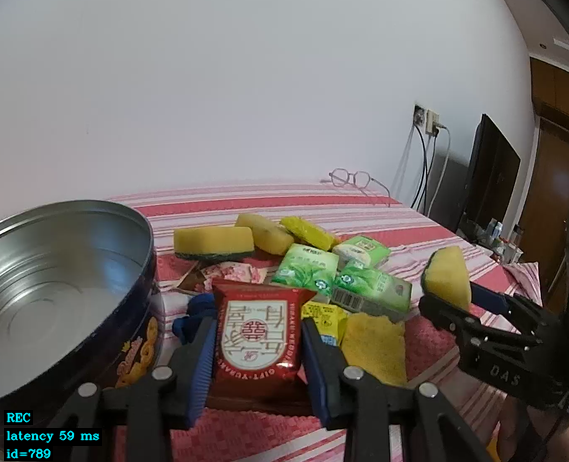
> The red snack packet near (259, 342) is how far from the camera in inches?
approximately 3.4 inches
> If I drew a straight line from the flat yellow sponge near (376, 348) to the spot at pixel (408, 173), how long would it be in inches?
approximately 34.4 inches
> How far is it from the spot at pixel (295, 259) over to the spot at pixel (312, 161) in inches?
approximately 18.1 inches
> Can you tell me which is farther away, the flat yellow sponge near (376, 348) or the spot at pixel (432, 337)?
the spot at pixel (432, 337)
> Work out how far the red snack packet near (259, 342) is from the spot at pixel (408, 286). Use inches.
approximately 7.2 inches
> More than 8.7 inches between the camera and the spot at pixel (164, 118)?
yes
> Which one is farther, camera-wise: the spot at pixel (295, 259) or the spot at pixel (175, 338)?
the spot at pixel (295, 259)
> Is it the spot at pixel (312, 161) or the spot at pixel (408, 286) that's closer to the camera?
the spot at pixel (408, 286)
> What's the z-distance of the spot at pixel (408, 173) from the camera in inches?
approximately 34.1 inches
